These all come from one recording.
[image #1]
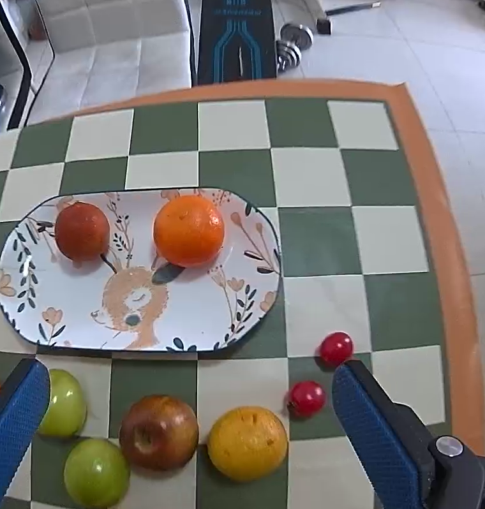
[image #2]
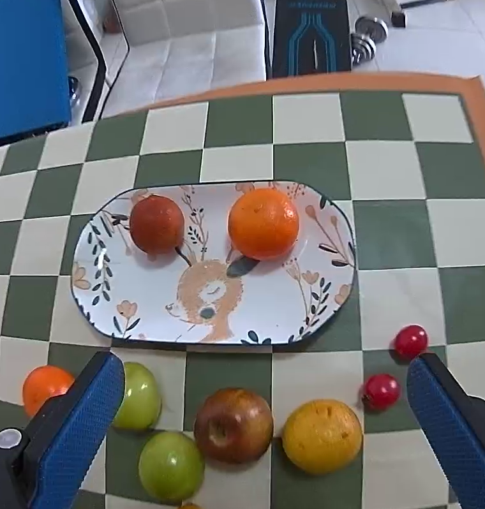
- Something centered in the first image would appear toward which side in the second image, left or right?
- right
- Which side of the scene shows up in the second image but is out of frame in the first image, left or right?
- left
